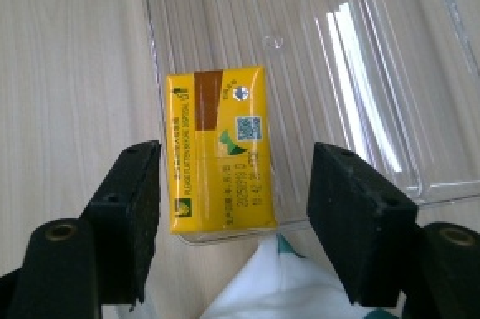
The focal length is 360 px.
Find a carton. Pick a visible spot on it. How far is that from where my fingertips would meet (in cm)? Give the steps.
Where the fingertips would meet: at (228, 163), depth: about 11.2 cm
Carton: at (222, 149), depth: about 13.8 cm
Ahead = object depth - fingertip depth = 13.8 - 11.2 = 2.6 cm
Right of the fingertips: about 0.0 cm
Down from the fingertips: about -0.4 cm
Total distance = sqrt(ahead^2 + right^2 + down^2) = sqrt(2.6^2 + 0.0^2 + (-0.4)^2) = 2.6 cm
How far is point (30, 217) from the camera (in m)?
0.256
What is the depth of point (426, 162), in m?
0.237
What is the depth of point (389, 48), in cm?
25.6
